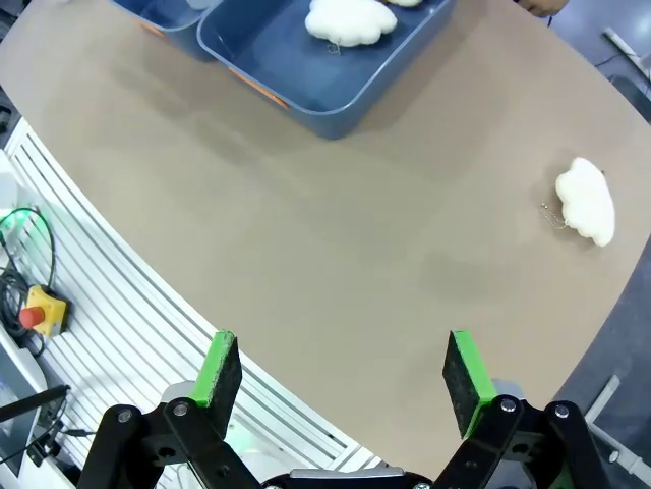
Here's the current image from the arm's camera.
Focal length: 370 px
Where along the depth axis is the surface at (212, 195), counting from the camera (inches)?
16.4 in.
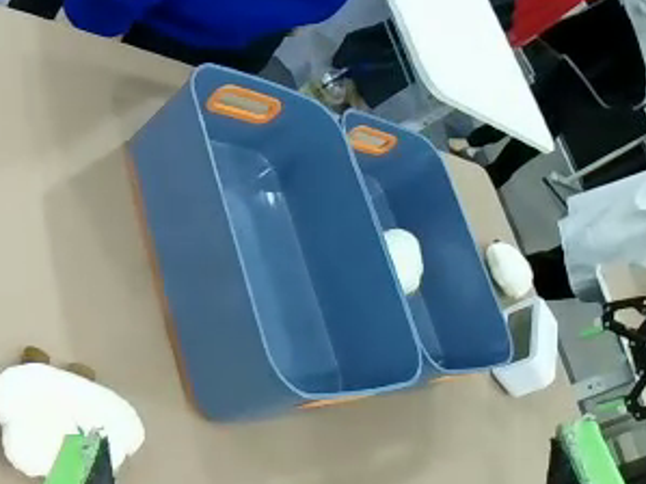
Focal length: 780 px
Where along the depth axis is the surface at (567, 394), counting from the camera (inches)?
44.8 in.
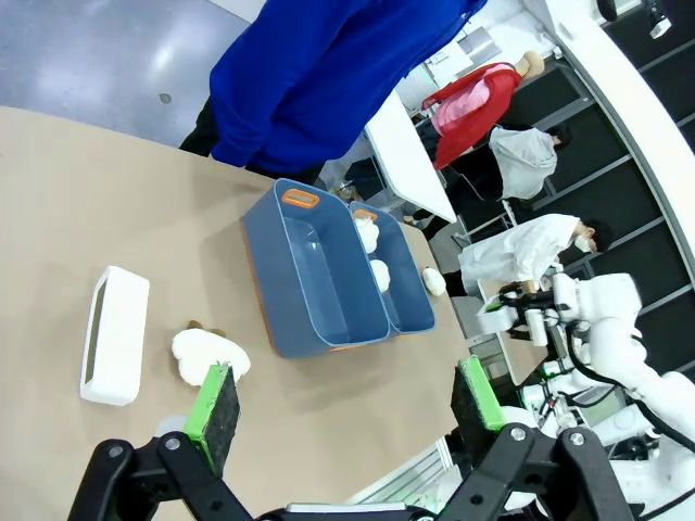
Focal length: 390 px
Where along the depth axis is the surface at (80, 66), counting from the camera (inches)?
54.7 in.
